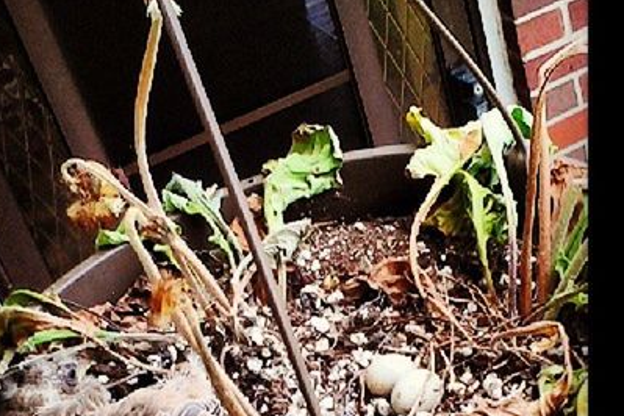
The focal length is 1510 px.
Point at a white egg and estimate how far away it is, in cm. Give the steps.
Location: (385, 372)
Opposite edges: (366, 388), (405, 355)
Size in the image = √((405 - 366)² + (388 - 355)²) = 51 px
True size ≈ 2.3 cm
Depth = focal length × true size / size in the image = 1510 × 2.3 / 51 = 68.1 cm
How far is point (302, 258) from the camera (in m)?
0.755
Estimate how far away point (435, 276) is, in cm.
71.9
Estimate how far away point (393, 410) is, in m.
0.667
